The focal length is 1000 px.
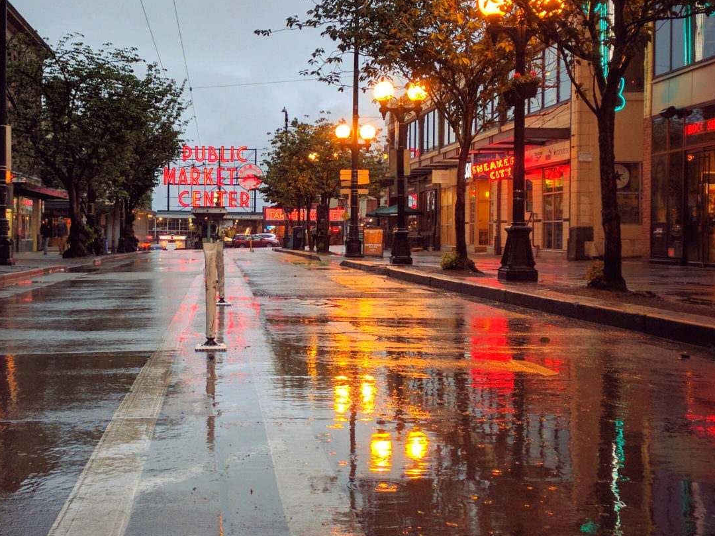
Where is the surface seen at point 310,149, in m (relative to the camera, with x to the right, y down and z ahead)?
(-2.95, -7.31, 61.42)

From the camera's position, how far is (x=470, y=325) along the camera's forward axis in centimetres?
1258

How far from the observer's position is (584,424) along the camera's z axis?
629cm

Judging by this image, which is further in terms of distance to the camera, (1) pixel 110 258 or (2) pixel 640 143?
(1) pixel 110 258

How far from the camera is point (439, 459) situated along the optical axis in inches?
205

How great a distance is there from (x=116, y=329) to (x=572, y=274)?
568 inches

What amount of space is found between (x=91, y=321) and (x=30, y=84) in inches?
1078

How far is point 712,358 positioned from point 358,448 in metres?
5.68

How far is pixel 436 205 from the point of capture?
59.1 m

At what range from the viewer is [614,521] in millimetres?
4237

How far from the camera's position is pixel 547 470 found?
5.06 metres

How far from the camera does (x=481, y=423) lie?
622cm

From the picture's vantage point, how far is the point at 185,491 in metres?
4.43

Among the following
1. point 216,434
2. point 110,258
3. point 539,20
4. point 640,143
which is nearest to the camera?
point 216,434

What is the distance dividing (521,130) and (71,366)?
1434cm

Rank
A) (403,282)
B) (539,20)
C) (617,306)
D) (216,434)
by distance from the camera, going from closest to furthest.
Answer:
(216,434), (617,306), (539,20), (403,282)

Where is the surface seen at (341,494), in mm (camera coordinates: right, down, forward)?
(-78, 1004, 4483)

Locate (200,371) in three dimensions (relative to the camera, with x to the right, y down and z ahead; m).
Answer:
(-1.27, 0.84, 8.04)

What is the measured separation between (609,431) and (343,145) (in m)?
52.7

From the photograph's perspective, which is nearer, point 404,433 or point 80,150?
point 404,433

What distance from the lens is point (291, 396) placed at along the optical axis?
6944mm

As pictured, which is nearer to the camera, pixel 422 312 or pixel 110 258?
pixel 422 312

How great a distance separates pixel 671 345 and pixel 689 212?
58.8 feet
